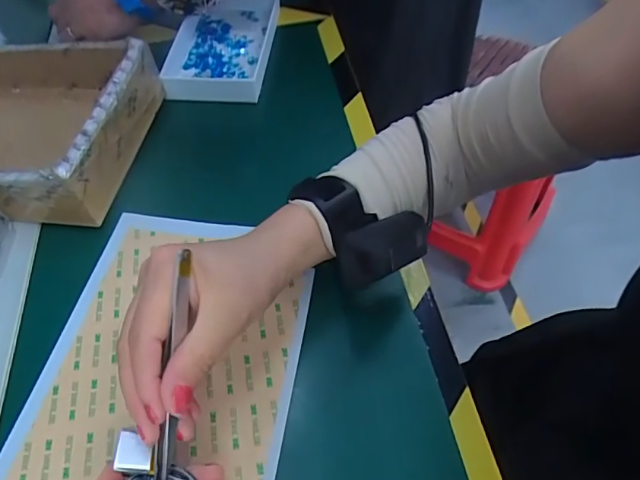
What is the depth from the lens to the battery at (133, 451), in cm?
24.3
